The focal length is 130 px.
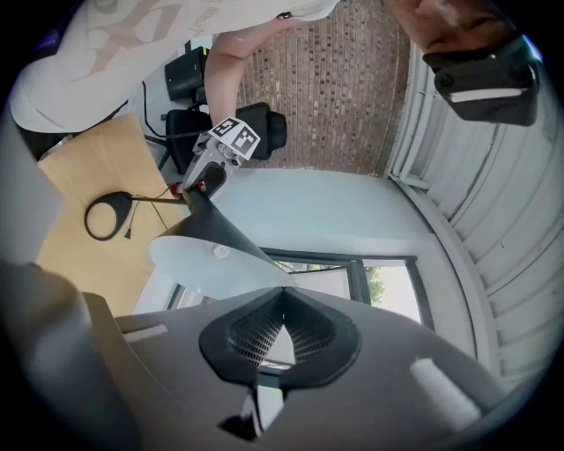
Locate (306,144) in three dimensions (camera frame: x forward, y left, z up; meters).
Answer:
(1.513, -0.274, 0.962)

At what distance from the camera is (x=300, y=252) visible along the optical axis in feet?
3.677

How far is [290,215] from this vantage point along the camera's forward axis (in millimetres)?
1128

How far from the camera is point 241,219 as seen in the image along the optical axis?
43.60 inches

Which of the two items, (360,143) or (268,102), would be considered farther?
(360,143)

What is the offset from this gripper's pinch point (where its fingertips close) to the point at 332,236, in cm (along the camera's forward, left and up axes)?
(85.7, -37.1, -6.2)

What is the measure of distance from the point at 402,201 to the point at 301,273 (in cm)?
140.4

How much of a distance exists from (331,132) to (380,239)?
1290 millimetres

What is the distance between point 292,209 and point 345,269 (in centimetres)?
72.1

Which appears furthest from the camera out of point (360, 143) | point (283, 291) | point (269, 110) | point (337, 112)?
point (360, 143)

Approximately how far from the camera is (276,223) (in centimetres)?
106.9

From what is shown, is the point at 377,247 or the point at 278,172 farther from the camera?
the point at 278,172

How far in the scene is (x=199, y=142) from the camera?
0.814 feet

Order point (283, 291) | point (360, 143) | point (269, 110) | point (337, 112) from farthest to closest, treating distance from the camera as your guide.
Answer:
point (360, 143) > point (337, 112) > point (269, 110) > point (283, 291)

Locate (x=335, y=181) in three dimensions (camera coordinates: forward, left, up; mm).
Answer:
(1528, -622, 490)

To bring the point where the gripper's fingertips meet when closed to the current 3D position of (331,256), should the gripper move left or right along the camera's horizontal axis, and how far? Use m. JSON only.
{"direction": "right", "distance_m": 0.413}

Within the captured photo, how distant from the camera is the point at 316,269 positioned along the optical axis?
1202mm

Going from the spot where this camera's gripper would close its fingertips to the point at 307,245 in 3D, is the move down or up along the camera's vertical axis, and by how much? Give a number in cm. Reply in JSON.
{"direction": "down", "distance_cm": 14.5}

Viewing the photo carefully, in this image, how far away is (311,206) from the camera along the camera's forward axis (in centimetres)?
120.1

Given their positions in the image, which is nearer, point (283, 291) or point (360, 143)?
point (283, 291)

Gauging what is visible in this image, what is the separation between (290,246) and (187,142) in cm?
119.9

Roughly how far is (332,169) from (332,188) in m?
0.481

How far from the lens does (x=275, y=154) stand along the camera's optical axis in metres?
1.668

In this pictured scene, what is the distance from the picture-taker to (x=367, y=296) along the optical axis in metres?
0.827

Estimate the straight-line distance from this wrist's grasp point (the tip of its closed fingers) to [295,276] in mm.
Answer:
1207

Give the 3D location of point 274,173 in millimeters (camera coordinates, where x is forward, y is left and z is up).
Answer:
(1692, 127, 622)

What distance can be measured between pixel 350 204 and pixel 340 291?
792 mm
